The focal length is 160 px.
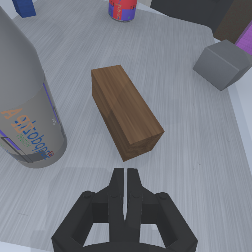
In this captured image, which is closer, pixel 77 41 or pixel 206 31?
pixel 77 41

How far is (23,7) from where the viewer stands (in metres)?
0.259

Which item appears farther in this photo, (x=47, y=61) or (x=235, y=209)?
(x=47, y=61)

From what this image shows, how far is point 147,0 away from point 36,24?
52.64 inches

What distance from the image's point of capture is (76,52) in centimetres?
23.9

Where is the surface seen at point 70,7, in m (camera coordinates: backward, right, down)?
(-0.313, -0.109, -0.235)

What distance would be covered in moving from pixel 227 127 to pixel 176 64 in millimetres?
127

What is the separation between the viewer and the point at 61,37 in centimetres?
25.5

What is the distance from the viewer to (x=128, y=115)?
0.454 feet

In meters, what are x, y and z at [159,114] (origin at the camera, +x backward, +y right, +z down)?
(-0.197, 0.042, -0.014)

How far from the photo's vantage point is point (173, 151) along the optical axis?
0.171m

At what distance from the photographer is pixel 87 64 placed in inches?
8.97

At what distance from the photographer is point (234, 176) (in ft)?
0.544

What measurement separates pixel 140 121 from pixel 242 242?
134 mm

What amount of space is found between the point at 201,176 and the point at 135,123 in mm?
91

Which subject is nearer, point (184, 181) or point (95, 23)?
point (184, 181)

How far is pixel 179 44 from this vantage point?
296 millimetres
